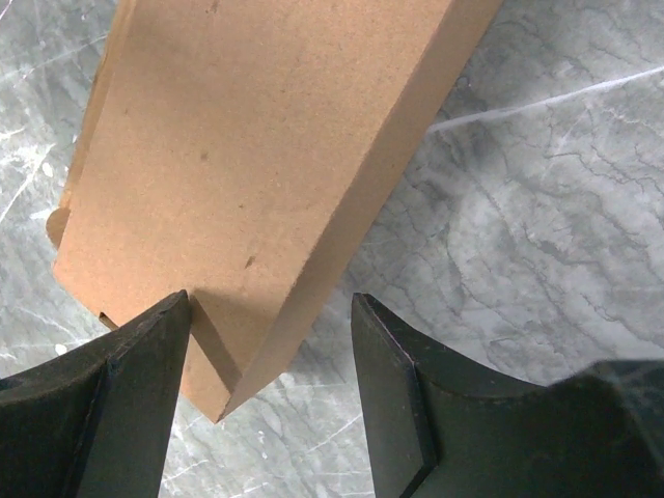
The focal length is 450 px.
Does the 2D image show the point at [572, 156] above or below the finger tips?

above

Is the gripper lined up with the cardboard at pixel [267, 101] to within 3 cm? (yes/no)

no

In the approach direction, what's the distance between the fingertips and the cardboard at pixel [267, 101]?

3.1 cm

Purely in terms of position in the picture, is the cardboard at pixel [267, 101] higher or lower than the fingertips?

higher

